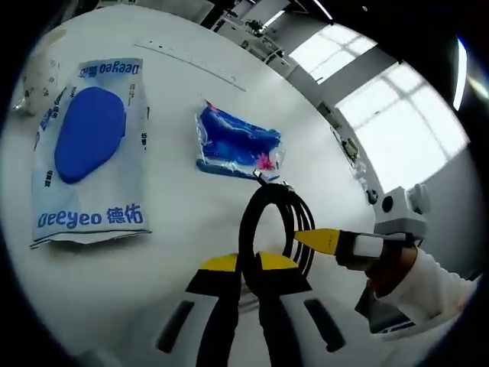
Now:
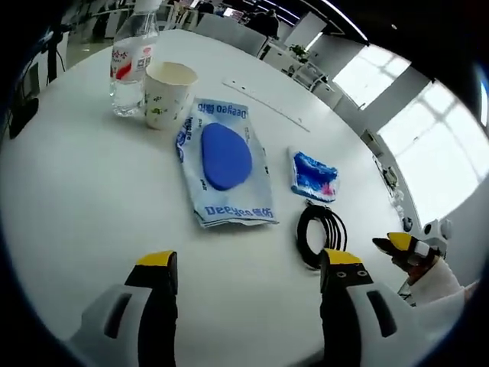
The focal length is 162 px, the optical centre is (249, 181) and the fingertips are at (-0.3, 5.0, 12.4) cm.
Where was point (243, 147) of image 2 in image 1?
[116, 112]
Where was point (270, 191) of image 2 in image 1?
[142, 174]
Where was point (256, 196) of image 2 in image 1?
[118, 185]
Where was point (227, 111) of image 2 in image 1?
[112, 69]
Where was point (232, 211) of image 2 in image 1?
[66, 220]
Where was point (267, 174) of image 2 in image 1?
[143, 146]
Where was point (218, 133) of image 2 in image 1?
[88, 99]
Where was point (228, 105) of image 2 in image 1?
[115, 62]
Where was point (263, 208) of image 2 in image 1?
[127, 206]
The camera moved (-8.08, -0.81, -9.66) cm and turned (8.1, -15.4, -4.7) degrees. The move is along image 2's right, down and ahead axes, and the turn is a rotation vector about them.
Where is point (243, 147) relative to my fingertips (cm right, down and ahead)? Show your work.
In image 1: (116, 112)
Lens distortion: too large to triangulate
Depth by eye ≈ 23.9 cm
Right of the camera = (x − centre x) × depth / focal length = (243 − 249) × 23.9 / 162 = -0.9 cm
Down from the camera = (y − centre y) × depth / focal length = (147 − 181) × 23.9 / 162 = -5.0 cm
From the fingertips = (right, down, depth) − fingertips = (-0.9, -5.0, 23.9) − (-0.3, 5.0, 12.4) = (-0.6, -10.0, 11.5) cm
Between the fingers? no
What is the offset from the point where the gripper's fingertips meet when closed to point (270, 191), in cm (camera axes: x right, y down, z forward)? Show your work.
In image 1: (142, 174)
Lens distortion: too large to triangulate
Depth by eye ≈ 22.3 cm
Right of the camera = (x − centre x) × depth / focal length = (270 − 249) × 22.3 / 162 = 2.9 cm
Down from the camera = (y − centre y) × depth / focal length = (191 − 181) × 22.3 / 162 = 1.4 cm
From the fingertips = (right, down, depth) − fingertips = (2.9, 1.4, 22.3) − (-0.3, 5.0, 12.4) = (3.2, -3.6, 9.9) cm
Between the fingers? no
